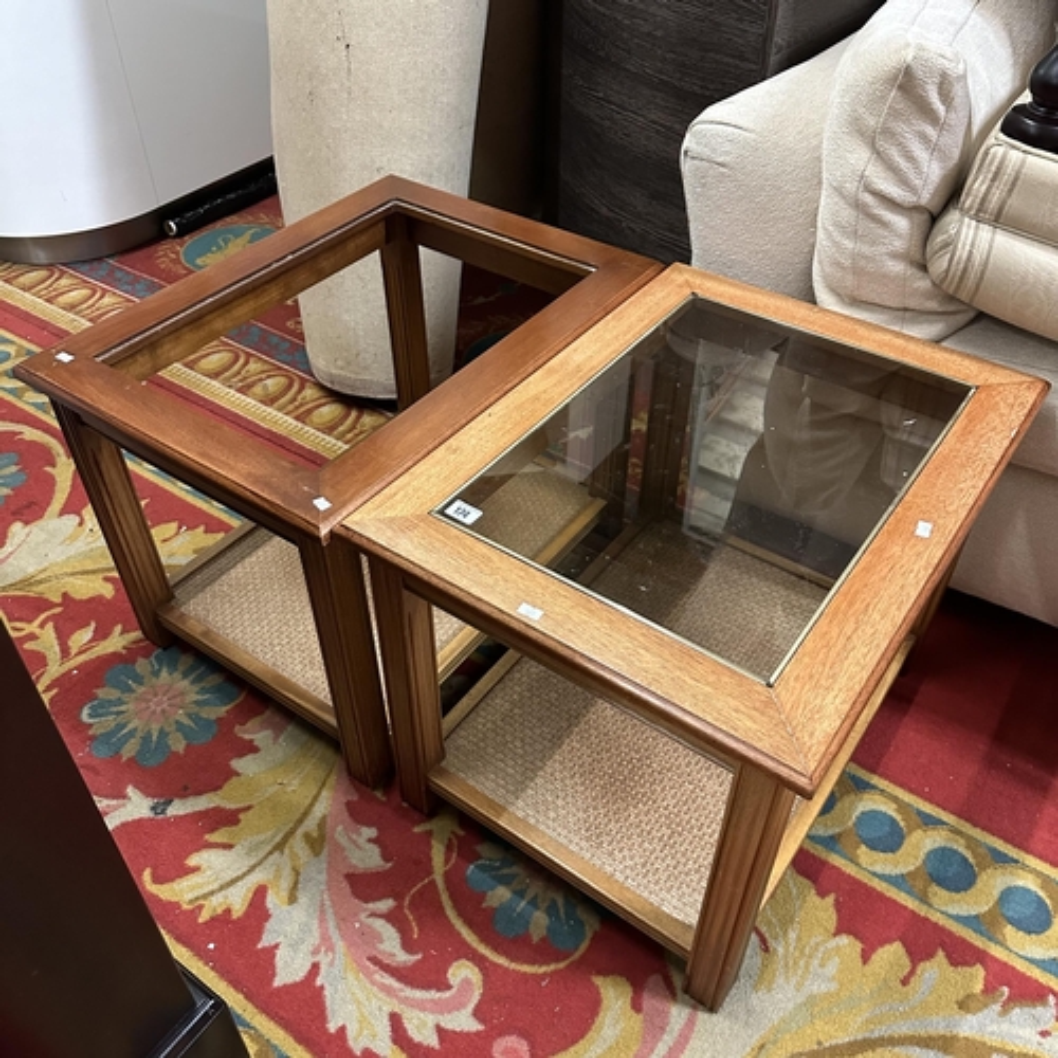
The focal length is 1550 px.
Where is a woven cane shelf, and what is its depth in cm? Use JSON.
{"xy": [278, 604], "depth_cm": 191.9}
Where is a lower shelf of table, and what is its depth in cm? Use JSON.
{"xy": [608, 792], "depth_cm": 169.8}
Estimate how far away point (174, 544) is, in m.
2.075
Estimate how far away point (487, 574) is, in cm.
137.9
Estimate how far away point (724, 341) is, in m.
1.663
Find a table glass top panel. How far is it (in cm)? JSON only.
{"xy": [714, 479], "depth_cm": 161.2}
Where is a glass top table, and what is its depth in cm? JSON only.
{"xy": [680, 589], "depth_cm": 146.5}
